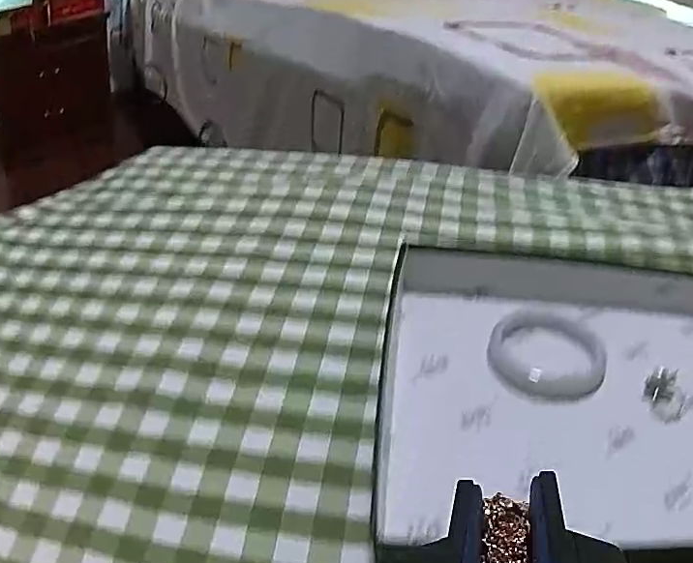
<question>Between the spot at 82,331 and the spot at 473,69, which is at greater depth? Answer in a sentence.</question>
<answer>Comparing the spot at 473,69 and the spot at 82,331, the more distant object is the spot at 473,69.</answer>
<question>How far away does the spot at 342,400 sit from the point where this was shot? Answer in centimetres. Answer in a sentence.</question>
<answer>Along the camera's viewing axis, the spot at 342,400 is 30.7 centimetres out.</answer>
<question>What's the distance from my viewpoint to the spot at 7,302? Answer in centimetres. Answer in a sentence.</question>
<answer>The estimated depth of the spot at 7,302 from the camera is 38.7 centimetres.</answer>
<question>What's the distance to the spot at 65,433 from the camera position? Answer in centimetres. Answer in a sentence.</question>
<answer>The distance between the lens and the spot at 65,433 is 28.8 centimetres.</answer>
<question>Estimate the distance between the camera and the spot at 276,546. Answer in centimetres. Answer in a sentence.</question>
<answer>The camera depth at the spot at 276,546 is 23.6 centimetres.</answer>
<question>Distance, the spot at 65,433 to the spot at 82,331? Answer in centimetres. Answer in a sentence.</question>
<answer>Between the spot at 65,433 and the spot at 82,331, the distance is 8.7 centimetres.</answer>
